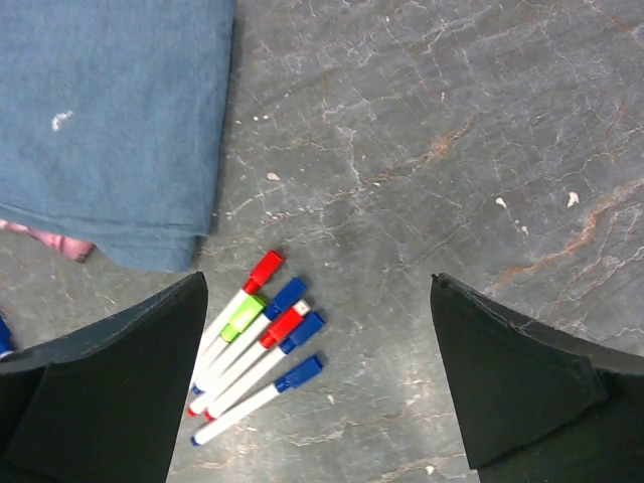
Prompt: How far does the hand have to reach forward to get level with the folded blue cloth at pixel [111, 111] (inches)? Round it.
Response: 6 in more.

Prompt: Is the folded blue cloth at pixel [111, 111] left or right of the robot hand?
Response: left

